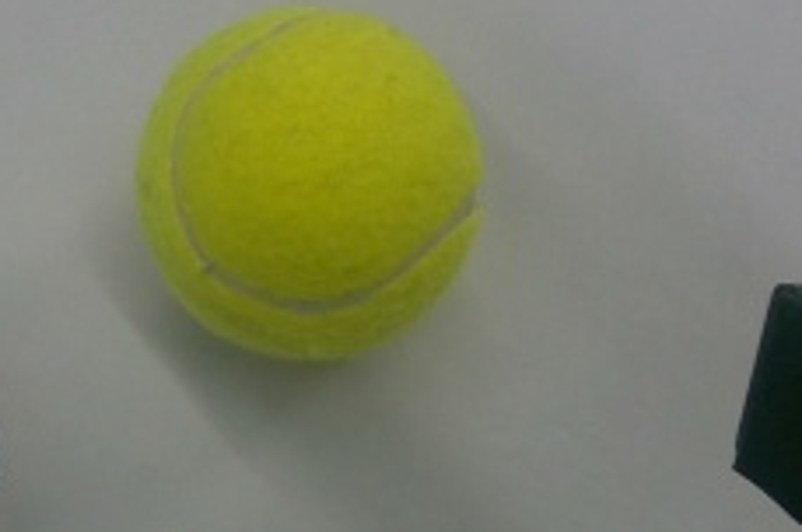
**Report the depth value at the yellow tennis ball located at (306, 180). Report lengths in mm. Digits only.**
119

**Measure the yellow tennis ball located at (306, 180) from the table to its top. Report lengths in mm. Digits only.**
64

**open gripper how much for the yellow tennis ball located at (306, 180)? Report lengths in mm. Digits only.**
59

